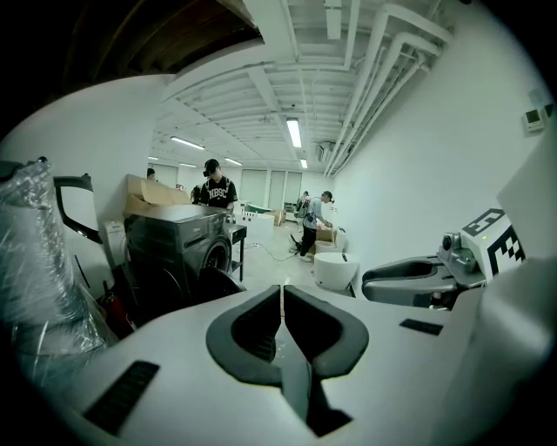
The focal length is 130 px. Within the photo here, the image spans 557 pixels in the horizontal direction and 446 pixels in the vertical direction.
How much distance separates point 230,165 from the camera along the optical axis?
5.13 metres

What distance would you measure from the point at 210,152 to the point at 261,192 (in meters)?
2.64

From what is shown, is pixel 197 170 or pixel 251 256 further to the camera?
pixel 197 170

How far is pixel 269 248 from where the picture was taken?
319.3 cm

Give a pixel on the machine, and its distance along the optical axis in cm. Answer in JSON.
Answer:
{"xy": [178, 247], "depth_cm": 48.7}

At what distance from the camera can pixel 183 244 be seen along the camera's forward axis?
497 millimetres

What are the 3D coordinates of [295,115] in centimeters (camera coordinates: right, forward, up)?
(28.8, 202.5, 197.5)

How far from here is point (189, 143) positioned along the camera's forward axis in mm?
2942

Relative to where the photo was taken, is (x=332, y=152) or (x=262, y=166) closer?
(x=332, y=152)

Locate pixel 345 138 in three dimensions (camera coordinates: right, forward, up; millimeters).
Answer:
(1385, 2309, 1744)

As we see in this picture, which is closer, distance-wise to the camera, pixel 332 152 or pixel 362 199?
pixel 362 199

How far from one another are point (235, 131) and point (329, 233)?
11.599 ft

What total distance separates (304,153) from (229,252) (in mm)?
4224

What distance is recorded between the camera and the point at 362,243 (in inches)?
71.96

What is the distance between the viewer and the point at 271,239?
3.84 m

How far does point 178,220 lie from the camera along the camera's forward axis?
1.593 ft

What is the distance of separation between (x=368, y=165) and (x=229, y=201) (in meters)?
2.34

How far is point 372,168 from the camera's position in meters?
1.74
